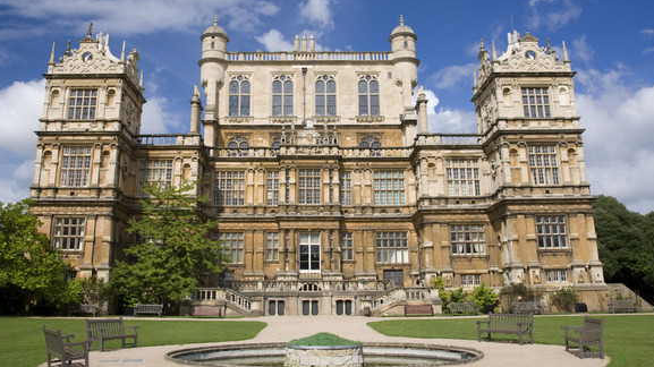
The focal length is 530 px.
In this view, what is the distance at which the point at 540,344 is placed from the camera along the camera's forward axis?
18674 mm

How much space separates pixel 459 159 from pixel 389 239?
916 cm

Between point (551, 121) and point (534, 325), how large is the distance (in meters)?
22.6

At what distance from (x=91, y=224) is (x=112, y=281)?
604cm

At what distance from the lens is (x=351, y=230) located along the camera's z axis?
45.7 meters

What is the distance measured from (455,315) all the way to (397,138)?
68.7ft

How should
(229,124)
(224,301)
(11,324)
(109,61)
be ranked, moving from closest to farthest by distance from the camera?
(11,324)
(224,301)
(109,61)
(229,124)

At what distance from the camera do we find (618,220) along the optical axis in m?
60.3

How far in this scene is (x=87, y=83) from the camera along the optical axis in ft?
138

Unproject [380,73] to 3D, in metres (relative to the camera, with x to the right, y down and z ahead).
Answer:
(5.31, -11.11, 53.86)

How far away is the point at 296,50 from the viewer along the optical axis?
54608 mm

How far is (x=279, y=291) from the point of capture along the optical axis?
3702 cm

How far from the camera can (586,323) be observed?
54.1 ft

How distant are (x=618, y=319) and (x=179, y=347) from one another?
73.1 ft

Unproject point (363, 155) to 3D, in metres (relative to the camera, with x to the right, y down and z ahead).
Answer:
(3.19, -2.48, 47.69)

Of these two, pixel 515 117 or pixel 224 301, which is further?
pixel 515 117

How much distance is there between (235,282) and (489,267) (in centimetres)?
2034

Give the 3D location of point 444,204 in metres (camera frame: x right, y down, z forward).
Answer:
(9.73, 1.73, 44.71)

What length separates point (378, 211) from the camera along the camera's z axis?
46.5 meters

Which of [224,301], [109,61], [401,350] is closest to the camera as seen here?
[401,350]

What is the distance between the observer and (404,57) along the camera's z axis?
53.5 meters

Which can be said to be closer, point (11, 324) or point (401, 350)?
point (401, 350)

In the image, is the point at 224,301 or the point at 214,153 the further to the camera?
the point at 214,153
